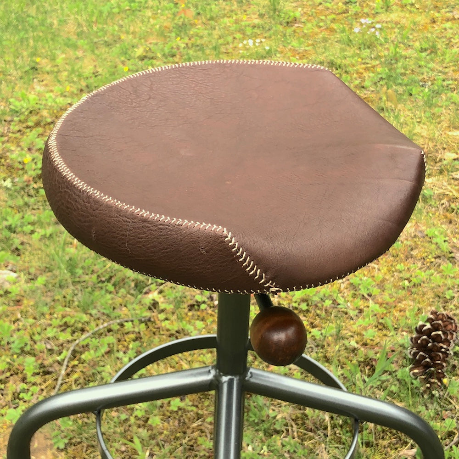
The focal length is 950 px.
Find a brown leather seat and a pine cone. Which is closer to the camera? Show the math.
Brown leather seat: pixel (232, 176), depth ≈ 84.9 cm
Pine cone: pixel (432, 347), depth ≈ 124.4 cm
Comparison: 84.9 < 124.4
Closer: brown leather seat
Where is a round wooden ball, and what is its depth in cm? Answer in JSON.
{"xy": [278, 335], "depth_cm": 87.9}
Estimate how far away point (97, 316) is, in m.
1.377
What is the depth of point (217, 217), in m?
0.796
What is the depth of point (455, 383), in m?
1.251
